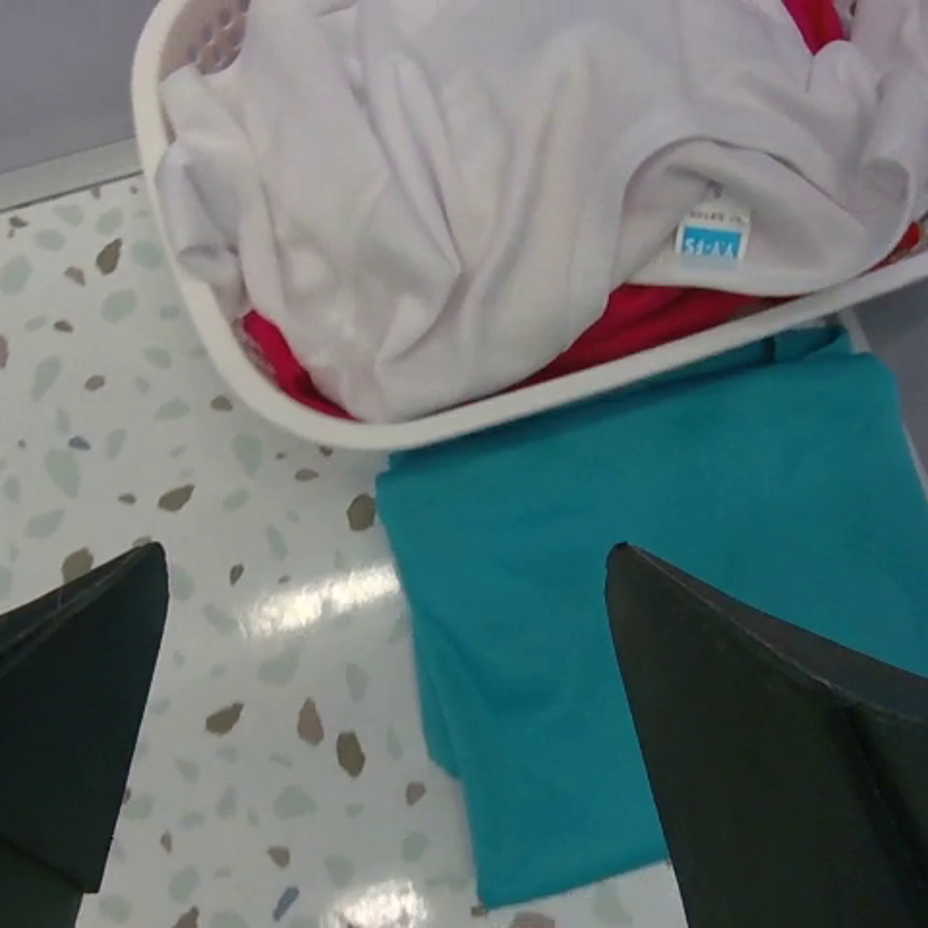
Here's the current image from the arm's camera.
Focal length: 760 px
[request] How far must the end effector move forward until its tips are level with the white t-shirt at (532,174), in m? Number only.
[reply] 0.183
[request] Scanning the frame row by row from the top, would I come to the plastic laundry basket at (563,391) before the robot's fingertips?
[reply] yes
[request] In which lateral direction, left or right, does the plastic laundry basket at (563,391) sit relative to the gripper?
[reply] right
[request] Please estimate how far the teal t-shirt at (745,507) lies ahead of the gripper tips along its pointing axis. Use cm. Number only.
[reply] 13.1
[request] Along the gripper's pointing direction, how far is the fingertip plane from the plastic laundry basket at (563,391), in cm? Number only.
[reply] 13.0
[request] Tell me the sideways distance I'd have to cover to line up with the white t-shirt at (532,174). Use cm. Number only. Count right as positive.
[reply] 5.3
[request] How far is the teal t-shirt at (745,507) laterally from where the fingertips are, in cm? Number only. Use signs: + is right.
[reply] 16.4
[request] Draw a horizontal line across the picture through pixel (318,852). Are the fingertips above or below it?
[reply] above
